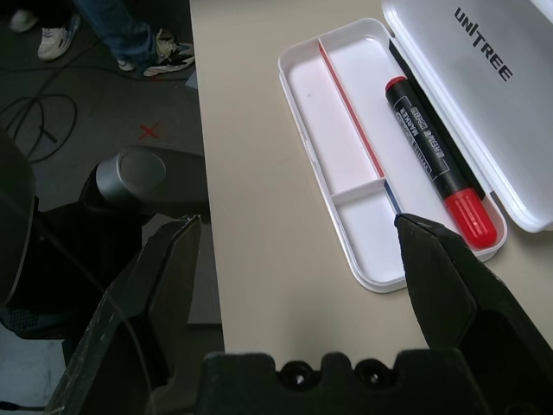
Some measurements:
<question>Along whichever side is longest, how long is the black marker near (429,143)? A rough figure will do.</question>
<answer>12 centimeters</answer>
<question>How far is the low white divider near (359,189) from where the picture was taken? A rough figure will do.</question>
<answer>21 centimeters</answer>
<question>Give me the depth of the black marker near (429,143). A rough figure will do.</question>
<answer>21 centimeters</answer>
